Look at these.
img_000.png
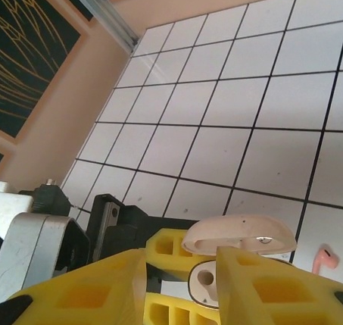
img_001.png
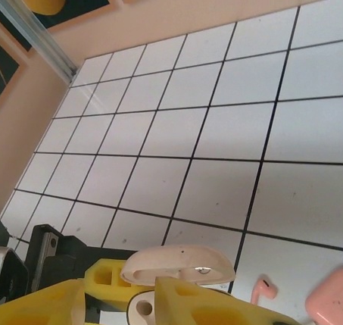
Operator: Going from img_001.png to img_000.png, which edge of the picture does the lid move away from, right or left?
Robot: Left
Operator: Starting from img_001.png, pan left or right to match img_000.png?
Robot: Left
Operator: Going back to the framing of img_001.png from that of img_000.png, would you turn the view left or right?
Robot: Right
